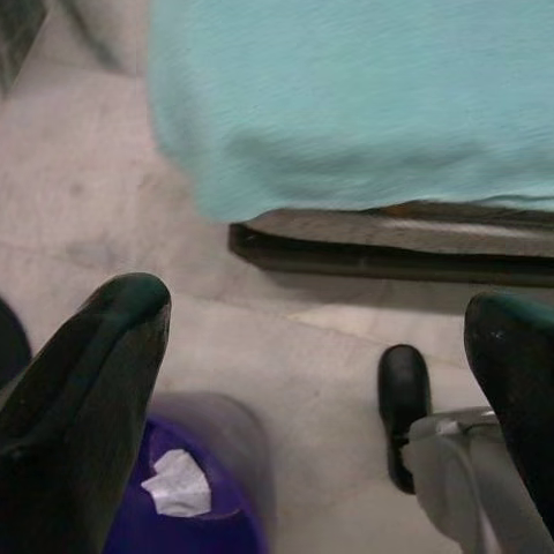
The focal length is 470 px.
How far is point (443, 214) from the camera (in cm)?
28.8
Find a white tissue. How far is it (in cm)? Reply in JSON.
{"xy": [180, 491], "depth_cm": 61.5}
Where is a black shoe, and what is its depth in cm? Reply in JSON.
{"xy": [403, 369], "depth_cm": 60.6}
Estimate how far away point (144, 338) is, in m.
0.084
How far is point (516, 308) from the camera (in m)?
0.088
